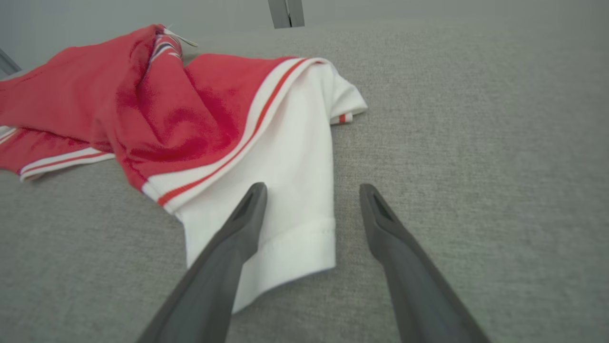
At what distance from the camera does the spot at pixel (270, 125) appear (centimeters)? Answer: 12.0 centimeters.
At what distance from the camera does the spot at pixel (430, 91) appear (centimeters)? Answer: 15.3 centimeters.
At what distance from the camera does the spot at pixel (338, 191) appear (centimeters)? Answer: 11.5 centimeters.
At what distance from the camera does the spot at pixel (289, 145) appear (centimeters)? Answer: 11.4 centimeters.
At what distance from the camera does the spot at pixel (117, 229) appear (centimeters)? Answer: 12.0 centimeters.
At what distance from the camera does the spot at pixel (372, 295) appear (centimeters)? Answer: 8.8 centimeters.
